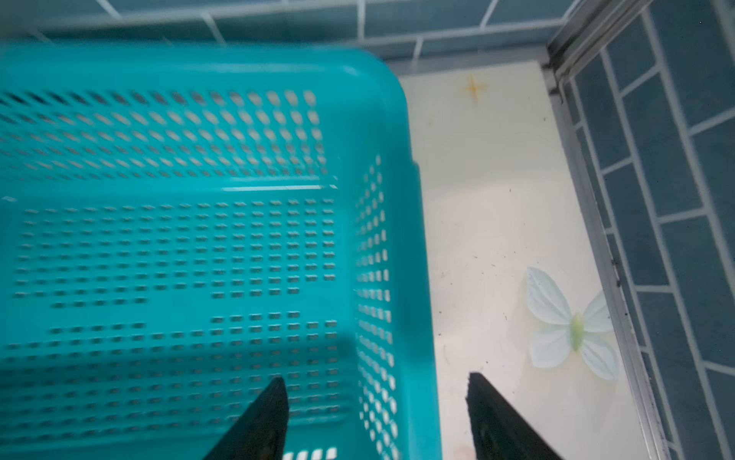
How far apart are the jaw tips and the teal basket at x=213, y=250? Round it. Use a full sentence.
The distance separating the teal basket from the fingertips is 19 centimetres.
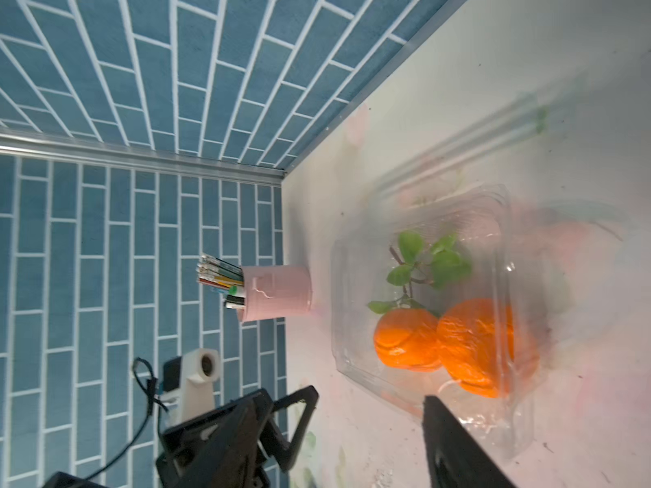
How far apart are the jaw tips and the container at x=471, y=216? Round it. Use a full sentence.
The distance separating the container at x=471, y=216 from the fingertips is 19 centimetres.
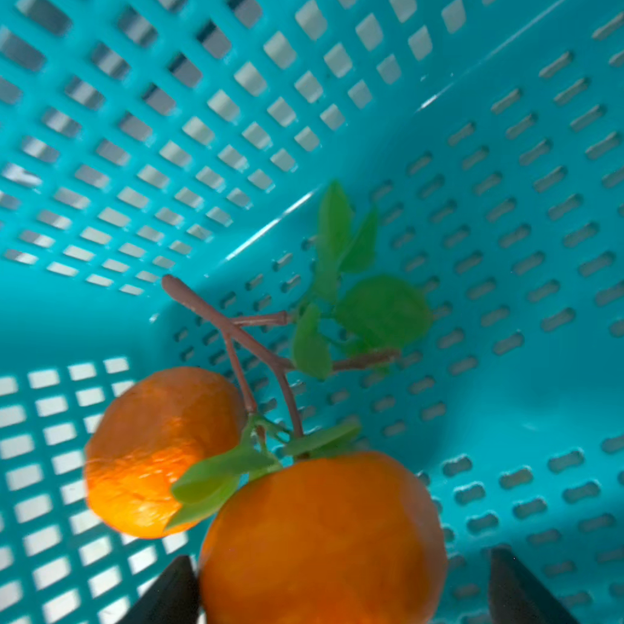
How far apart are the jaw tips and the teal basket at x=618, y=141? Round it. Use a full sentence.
The distance separating the teal basket from the fingertips is 13 centimetres.
